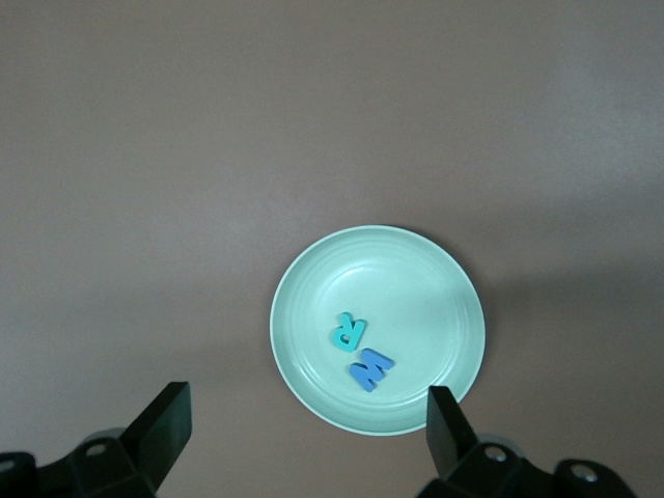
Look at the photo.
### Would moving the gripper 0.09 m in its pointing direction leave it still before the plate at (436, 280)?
Yep

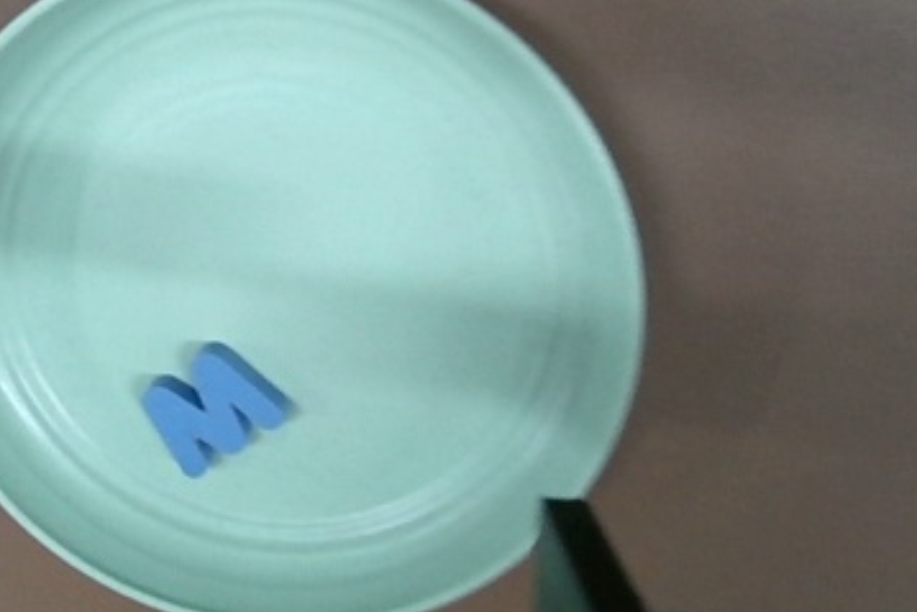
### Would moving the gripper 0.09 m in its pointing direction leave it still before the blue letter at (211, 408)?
Yep

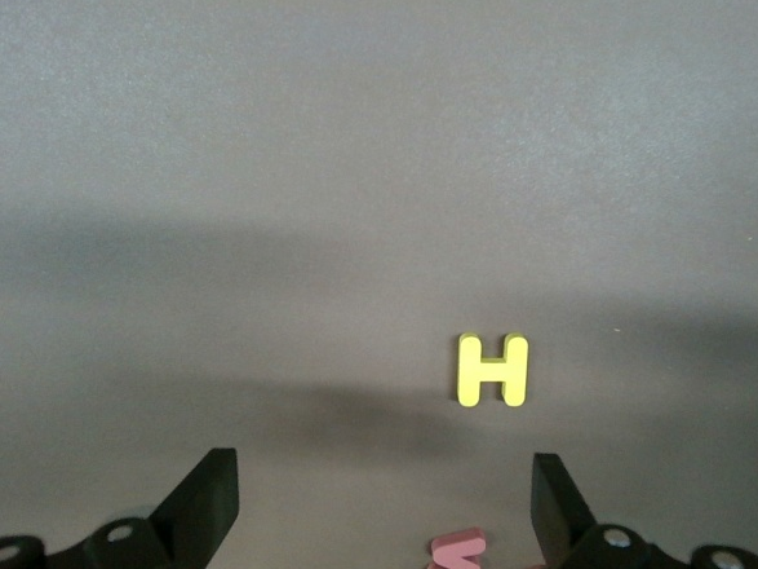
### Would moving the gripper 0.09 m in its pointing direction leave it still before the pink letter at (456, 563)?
Nope

